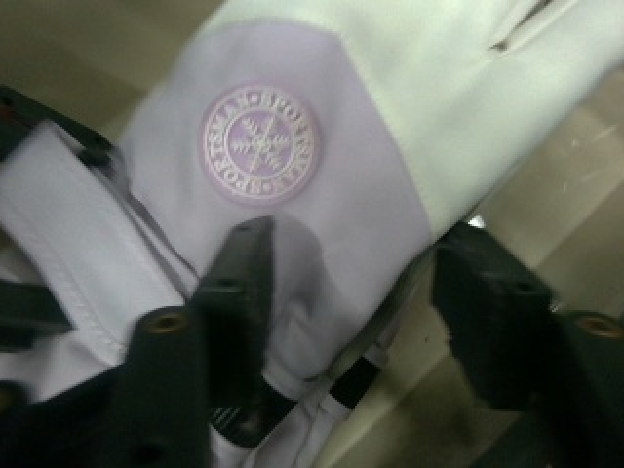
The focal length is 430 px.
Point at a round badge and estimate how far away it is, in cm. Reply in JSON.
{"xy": [262, 145], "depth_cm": 10.4}
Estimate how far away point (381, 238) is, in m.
0.10
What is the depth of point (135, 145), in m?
0.12
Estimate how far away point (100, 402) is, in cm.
6.3
